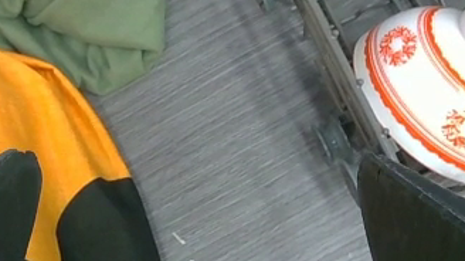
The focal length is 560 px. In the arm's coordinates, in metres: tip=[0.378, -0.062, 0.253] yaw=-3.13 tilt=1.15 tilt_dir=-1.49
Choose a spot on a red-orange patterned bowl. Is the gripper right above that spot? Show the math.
Red-orange patterned bowl: at (450, 87)
Going straight down, the gripper lands at: (257, 214)
Gap right in the image ~ 0.106 m
Gap up in the image ~ 0.056 m
Image right, in the arm's axes = (cos(yaw), sin(yaw)) = (cos(-3.13), sin(-3.13)) = (-1.000, -0.012)
Image up, in the arm's axes = (-sin(yaw), cos(yaw)) = (0.012, -1.000)
Move = gap right * image right + gap up * image up = 0.106 * (-1.000, -0.012) + 0.056 * (0.012, -1.000) = (-0.105, -0.057) m
Target = tip + move = (0.378, -0.062) + (-0.105, -0.057) = (0.273, -0.119) m
Length of the move = sqrt((-0.105)**2 + (-0.057)**2) = 0.119 m
Lined up (within 0.02 m)? 0.119 >= 0.02, so no
